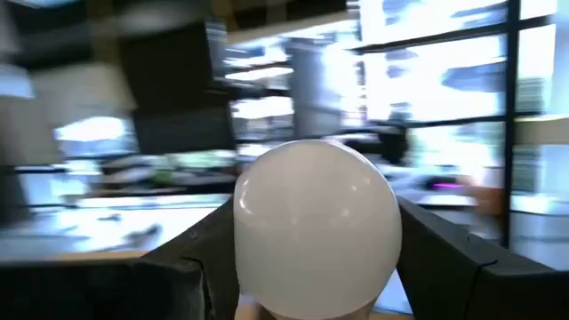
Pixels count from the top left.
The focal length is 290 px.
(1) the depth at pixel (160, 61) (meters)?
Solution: 2.611 meters
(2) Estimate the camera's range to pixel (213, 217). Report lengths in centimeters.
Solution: 8.7 centimeters
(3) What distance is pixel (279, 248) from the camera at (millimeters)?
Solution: 84 millimeters
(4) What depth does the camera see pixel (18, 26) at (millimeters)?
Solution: 2762 millimeters
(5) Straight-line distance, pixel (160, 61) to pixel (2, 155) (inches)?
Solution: 76.9 inches
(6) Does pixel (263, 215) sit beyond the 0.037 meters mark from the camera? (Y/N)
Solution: Y
